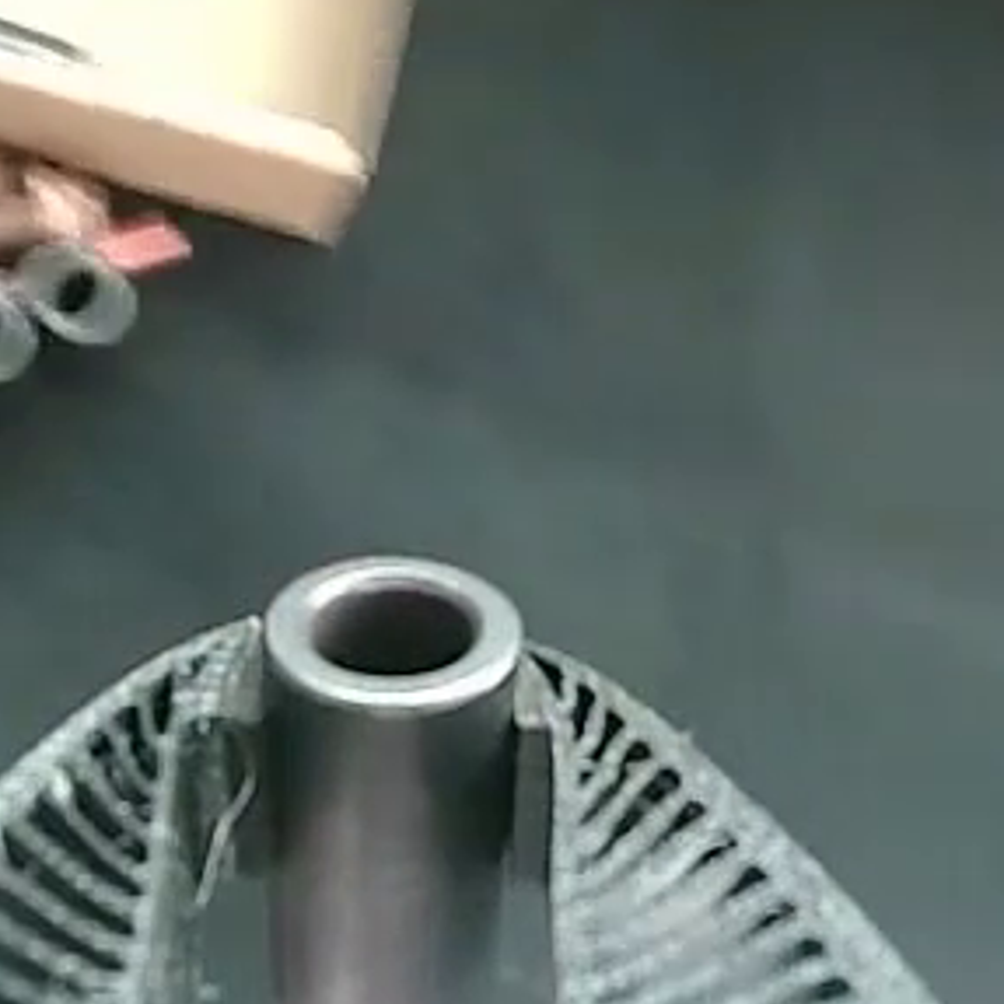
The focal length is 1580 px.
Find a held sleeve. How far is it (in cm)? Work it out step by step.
Location: (390, 879)
Edge pixels: (267, 813), (512, 813)
Apparent size = 512 - 267 = 245 px
True size ≈ 1.9 cm
Distance = focal length × true size / apparent size = 1580 × 1.9 / 245 = 12.3 cm
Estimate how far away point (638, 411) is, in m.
0.373
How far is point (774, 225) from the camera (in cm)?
39.5
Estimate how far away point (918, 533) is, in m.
0.383
